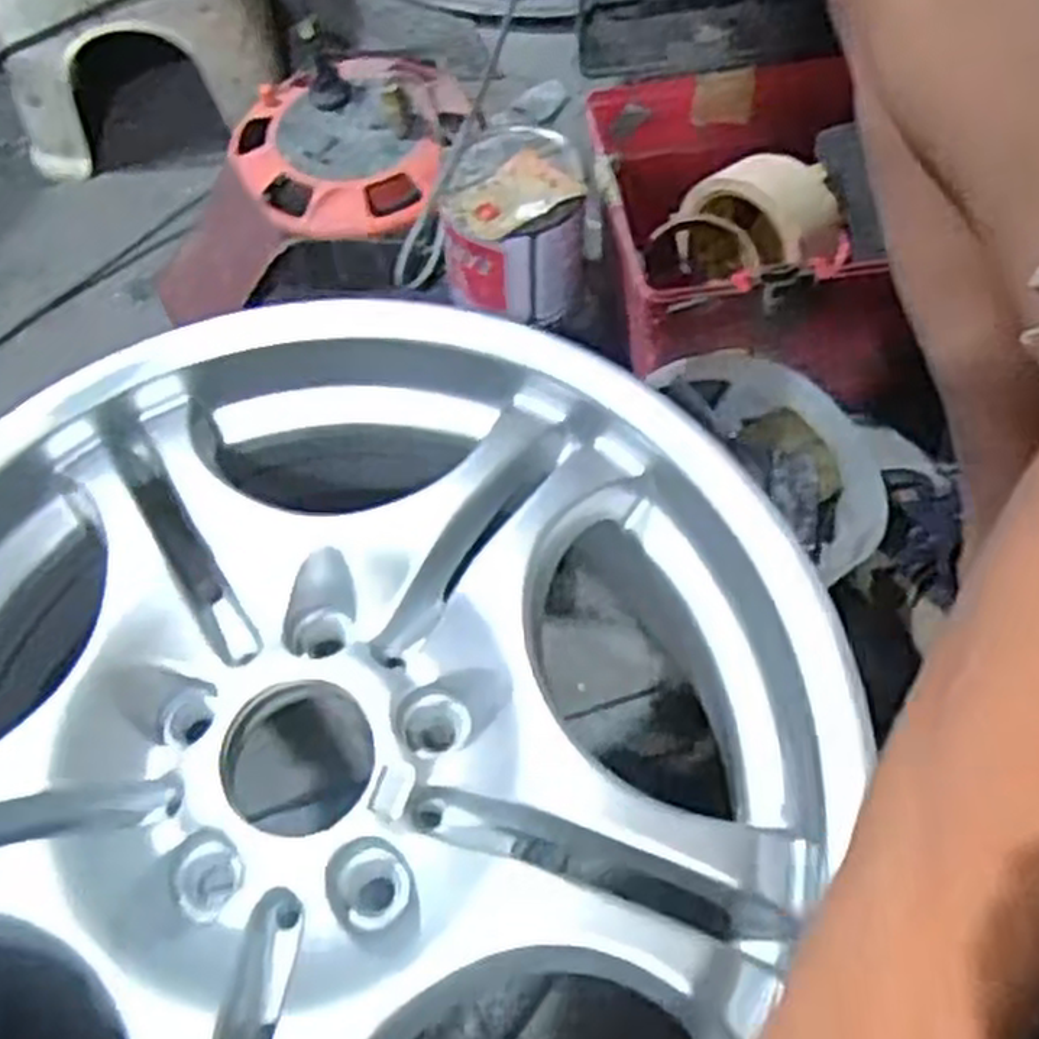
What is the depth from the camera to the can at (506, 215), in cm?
75.5
